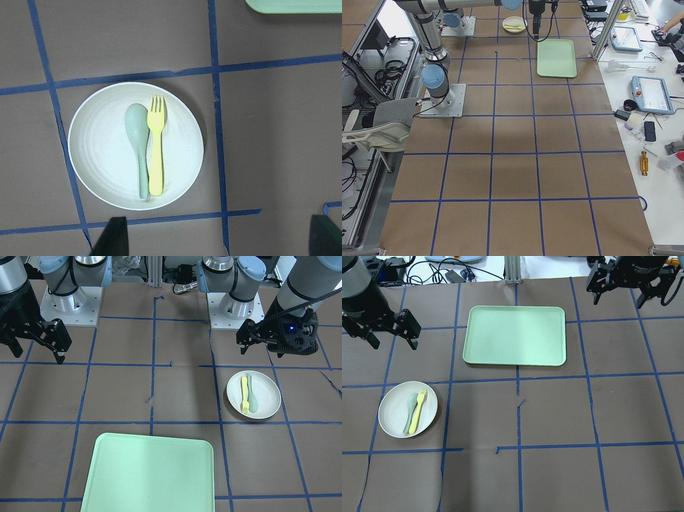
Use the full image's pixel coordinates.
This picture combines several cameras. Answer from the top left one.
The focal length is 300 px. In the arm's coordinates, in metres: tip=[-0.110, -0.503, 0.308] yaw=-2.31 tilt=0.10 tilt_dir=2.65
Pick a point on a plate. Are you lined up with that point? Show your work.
Plate: at (103, 151)
Where the gripper would land: (203, 114)
Gap right in the image ≈ -0.155 m
Gap up in the image ≈ -0.054 m
Image right, in the arm's axes = (cos(yaw), sin(yaw)) = (cos(-2.31), sin(-2.31)) = (-0.674, -0.739)
Image up, in the arm's axes = (-sin(yaw), cos(yaw)) = (0.739, -0.674)
Move = gap right × image right + gap up × image up = -0.155 × (-0.674, -0.739) + (-0.054) × (0.739, -0.674) = (0.065, 0.151) m
New position = tip + move = (-0.110, -0.503) + (0.065, 0.151) = (-0.045, -0.352) m
Distance to move = √(0.065² + 0.151²) = 0.164 m
Lined up (within 0.02 m)? 0.164 ≥ 0.02, so no
